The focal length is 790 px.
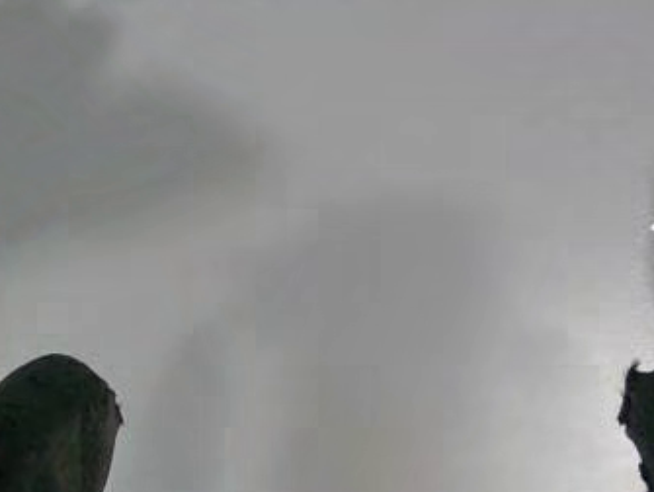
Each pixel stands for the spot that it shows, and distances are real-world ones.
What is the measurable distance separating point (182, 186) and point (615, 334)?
117 mm

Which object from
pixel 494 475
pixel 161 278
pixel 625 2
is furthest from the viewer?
pixel 625 2

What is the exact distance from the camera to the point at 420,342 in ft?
0.613

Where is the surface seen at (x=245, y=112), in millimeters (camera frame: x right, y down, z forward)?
(-24, -38, 236)

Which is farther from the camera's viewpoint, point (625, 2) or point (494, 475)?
point (625, 2)

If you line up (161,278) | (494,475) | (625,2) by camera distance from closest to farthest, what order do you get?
(494,475) → (161,278) → (625,2)

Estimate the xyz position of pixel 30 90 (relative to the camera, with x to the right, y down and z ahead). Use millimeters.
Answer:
(-89, -46, 246)

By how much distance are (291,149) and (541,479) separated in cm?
11.2

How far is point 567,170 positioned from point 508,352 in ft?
0.189

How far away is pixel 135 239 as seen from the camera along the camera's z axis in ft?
0.688

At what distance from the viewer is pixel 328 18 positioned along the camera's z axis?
259 mm

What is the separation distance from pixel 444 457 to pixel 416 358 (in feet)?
0.083

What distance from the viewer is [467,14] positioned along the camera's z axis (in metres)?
0.257

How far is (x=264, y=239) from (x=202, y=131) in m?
0.044

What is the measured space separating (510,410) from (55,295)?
0.372ft

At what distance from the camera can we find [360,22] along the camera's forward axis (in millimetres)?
258

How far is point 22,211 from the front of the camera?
217 millimetres

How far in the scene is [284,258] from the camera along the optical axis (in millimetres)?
204

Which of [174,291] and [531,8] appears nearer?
[174,291]

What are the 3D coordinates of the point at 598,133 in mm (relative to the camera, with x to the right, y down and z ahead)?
(73, -30, 221)

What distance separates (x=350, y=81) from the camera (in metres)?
0.242

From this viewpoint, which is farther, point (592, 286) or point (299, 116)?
point (299, 116)

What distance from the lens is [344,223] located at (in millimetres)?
210
